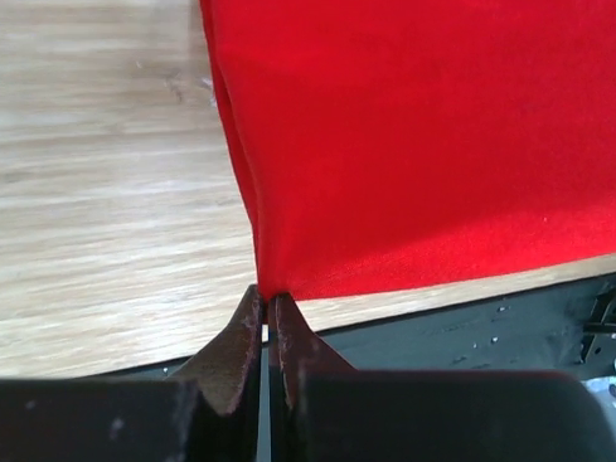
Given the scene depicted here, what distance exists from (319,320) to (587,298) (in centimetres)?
22.5

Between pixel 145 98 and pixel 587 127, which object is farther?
pixel 587 127

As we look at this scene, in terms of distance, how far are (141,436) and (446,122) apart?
0.23 m

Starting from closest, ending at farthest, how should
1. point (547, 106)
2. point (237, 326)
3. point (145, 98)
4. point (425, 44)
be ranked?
1. point (237, 326)
2. point (145, 98)
3. point (425, 44)
4. point (547, 106)

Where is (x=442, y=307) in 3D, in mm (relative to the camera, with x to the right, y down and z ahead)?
(89, 51, 332)

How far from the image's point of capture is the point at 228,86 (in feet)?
0.68

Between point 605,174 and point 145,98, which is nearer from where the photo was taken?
point 145,98

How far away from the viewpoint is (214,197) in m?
0.23

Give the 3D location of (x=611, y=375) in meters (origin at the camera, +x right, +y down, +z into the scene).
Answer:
(0.269, 0.129, 0.448)

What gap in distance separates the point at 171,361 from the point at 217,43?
169 millimetres

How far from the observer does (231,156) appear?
0.22 meters

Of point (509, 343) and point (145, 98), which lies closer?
point (145, 98)

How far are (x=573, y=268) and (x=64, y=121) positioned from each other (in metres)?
0.34

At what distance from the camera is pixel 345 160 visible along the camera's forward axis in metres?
0.23

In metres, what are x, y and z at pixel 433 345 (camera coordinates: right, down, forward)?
(0.086, 0.079, 0.343)

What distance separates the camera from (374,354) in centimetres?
32.4

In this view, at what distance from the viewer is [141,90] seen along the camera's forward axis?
0.20m

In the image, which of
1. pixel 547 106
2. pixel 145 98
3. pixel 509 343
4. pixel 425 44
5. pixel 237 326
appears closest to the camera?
pixel 237 326

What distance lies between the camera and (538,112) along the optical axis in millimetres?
255

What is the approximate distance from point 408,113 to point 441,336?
17.2 centimetres

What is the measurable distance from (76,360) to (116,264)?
6.0cm

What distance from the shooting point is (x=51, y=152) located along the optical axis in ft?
0.65

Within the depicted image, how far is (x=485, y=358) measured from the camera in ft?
1.21
